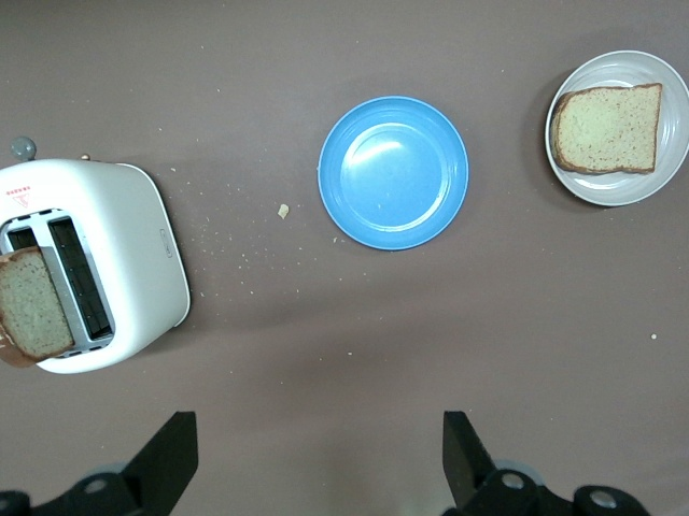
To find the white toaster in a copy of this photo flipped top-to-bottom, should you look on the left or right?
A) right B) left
B
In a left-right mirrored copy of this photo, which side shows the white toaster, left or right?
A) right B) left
A
